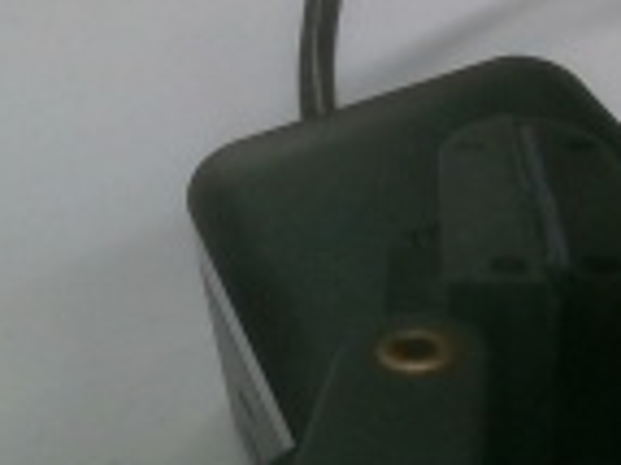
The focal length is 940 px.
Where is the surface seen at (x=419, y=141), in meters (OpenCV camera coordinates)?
(0.014, -0.012, 0.122)

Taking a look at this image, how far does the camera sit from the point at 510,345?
0.077 m

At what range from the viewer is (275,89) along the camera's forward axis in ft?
0.712

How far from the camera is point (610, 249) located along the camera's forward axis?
3.13 inches

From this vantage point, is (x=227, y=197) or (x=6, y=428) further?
(x=6, y=428)

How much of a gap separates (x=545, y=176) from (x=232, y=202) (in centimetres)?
4.6

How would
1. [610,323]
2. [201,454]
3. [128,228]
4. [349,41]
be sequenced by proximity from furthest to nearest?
[349,41], [128,228], [201,454], [610,323]

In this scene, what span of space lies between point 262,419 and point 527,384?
0.032 meters

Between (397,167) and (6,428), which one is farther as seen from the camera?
(6,428)

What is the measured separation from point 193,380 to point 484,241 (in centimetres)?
10.0

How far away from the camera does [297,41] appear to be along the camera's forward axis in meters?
0.227

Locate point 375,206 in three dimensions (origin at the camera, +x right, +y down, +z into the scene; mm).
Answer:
(8, -3, 112)

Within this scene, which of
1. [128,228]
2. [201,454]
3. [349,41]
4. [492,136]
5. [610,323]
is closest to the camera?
[610,323]

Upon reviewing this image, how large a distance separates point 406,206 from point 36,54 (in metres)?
0.150

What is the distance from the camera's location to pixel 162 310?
0.182m

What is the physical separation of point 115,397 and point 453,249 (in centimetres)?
10.4

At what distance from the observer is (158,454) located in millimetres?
164

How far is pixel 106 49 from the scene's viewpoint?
0.228 meters

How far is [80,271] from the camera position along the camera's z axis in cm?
18.8

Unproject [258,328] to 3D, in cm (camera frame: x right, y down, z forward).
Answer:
(-0.5, 0.9, 9.6)

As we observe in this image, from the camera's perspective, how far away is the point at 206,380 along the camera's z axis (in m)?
0.172

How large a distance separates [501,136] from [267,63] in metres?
0.130

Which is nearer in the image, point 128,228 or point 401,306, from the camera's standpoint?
point 401,306
